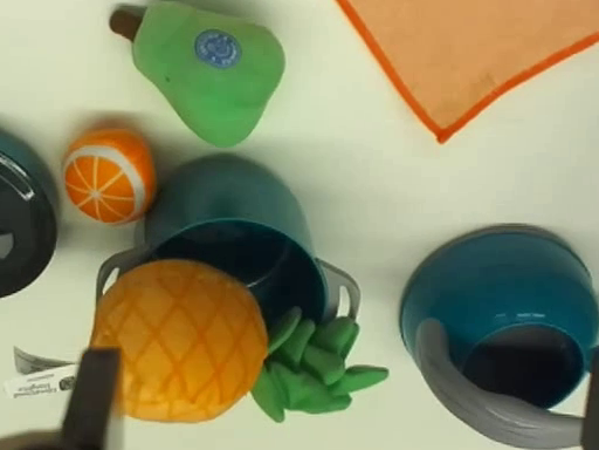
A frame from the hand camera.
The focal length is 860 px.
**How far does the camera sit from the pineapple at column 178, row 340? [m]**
It's roughly 0.407 metres from the lens.

